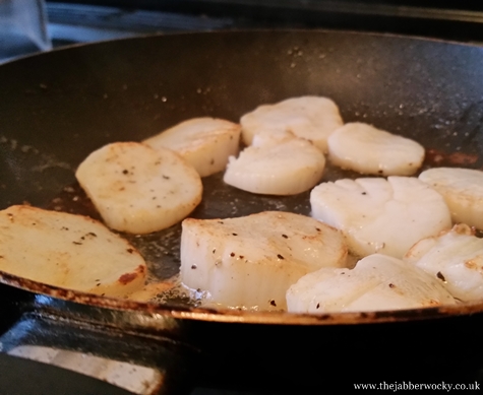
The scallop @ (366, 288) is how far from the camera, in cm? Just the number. 22.2
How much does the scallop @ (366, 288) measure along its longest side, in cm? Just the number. 4.1
